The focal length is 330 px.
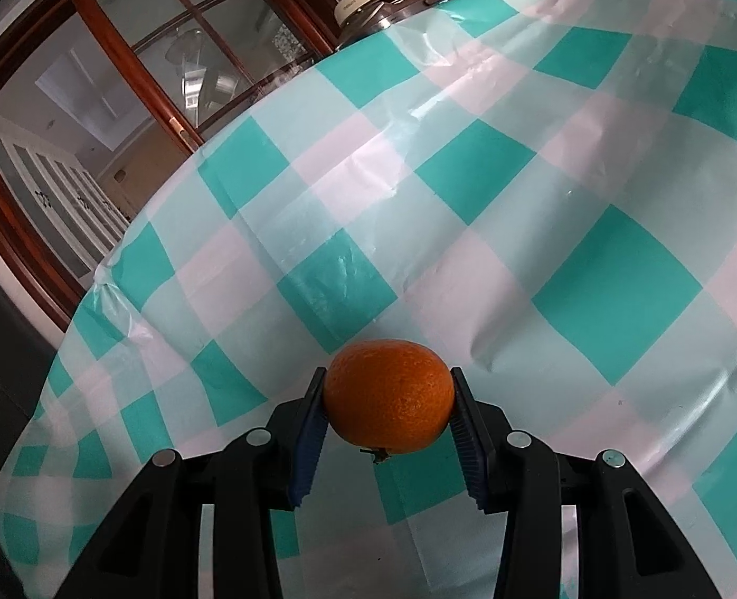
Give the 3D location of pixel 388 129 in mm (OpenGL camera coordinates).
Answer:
(11, 109, -188)

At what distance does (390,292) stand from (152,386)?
0.22 m

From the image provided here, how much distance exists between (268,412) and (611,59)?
312 mm

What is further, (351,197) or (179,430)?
(179,430)

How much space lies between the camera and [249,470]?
0.07 m

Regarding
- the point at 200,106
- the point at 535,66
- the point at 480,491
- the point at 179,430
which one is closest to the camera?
the point at 480,491

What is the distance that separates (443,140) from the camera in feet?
0.60

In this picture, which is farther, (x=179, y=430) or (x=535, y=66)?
(x=179, y=430)

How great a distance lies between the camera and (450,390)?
9.9 cm

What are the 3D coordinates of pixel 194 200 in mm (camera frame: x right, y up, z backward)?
(-127, 71, -203)

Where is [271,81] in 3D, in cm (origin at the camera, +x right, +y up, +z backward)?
(-43.6, 94.0, -113.3)

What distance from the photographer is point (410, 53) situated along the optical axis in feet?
0.59

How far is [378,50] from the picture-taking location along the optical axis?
7.09 inches

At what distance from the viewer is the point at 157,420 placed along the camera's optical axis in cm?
22.5

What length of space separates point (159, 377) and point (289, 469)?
22.8 centimetres

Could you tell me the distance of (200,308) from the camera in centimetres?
20.3

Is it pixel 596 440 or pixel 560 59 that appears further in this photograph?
pixel 560 59

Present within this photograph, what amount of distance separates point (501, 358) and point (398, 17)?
79.7cm

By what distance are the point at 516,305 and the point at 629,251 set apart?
0.06 m

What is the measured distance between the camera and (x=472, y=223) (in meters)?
0.16

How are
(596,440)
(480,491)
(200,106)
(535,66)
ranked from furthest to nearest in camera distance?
(200,106) → (535,66) → (596,440) → (480,491)

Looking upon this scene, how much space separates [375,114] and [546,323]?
0.533 feet

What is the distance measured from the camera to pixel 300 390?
0.662 feet
